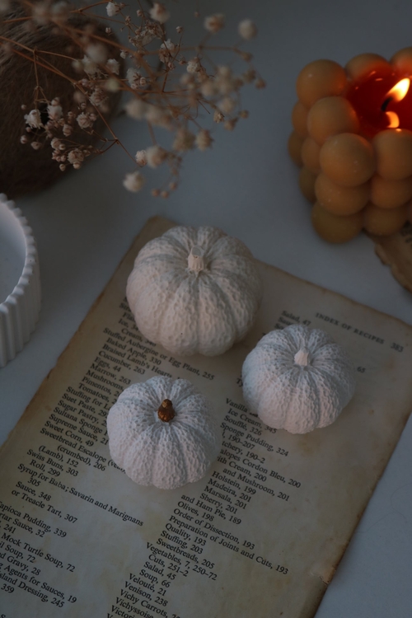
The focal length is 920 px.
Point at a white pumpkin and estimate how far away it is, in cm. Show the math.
Pixel: (195, 290)
Opposite edges: (126, 288), (261, 292)
Apparent size = sqrt((261 - 126)**2 + (292 - 288)**2) = 135 px
True size ~ 5.7 cm
Distance = focal length * true size / apparent size = 920 * 5.7 / 135 = 38.8 cm
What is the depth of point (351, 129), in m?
0.402
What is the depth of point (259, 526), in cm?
37.6
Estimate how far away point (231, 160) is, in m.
0.462
